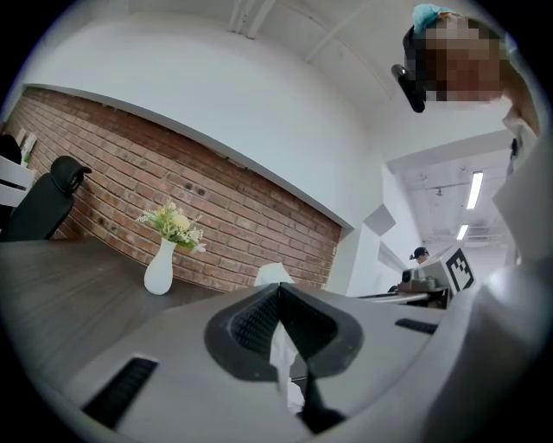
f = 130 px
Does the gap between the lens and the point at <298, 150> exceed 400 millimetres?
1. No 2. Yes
2

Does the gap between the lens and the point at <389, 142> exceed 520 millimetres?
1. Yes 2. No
1

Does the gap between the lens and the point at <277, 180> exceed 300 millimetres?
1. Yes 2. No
1

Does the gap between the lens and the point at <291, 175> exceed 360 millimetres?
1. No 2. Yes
2

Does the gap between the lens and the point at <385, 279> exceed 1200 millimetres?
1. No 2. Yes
2

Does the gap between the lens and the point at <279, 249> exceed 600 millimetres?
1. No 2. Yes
2

